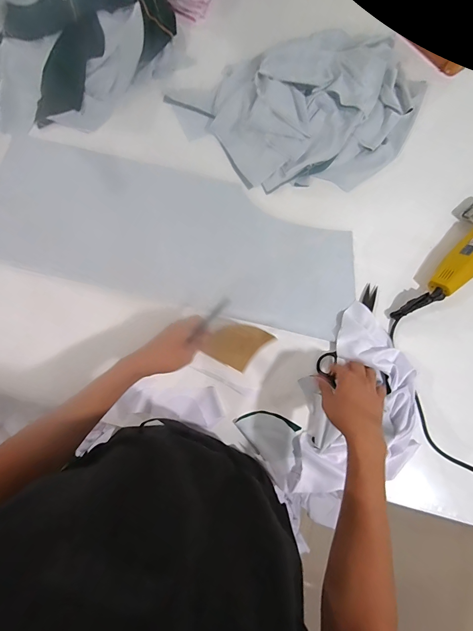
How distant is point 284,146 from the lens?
66.9 centimetres

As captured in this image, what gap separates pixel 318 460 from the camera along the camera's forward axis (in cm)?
55.8

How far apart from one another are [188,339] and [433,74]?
2.904 ft

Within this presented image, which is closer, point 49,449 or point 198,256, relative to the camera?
point 49,449

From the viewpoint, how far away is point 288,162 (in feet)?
2.22

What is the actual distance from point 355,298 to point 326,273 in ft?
0.25

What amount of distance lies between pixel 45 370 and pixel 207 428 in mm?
320

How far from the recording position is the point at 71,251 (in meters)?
0.64

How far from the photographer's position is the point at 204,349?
20.84 inches

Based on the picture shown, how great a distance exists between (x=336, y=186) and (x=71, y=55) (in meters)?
0.61

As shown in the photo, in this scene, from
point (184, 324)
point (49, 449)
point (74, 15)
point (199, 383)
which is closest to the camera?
point (49, 449)

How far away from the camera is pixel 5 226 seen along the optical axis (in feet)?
2.08

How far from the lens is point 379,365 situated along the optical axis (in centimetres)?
57.2

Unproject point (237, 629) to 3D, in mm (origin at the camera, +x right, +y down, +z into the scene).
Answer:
(1, 279, 284)

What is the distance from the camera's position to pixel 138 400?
581mm

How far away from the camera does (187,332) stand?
50.5 centimetres

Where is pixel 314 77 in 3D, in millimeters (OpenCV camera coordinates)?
(160, -490, 658)

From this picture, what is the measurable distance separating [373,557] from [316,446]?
20.0 cm

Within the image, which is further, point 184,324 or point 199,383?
point 199,383

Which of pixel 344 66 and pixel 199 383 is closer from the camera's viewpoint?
pixel 199 383

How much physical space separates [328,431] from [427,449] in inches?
7.53

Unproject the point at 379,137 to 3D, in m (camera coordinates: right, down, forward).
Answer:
(0.310, -0.386, 0.693)

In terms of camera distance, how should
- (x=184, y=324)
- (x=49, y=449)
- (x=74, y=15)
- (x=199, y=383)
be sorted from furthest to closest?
(x=74, y=15), (x=199, y=383), (x=184, y=324), (x=49, y=449)
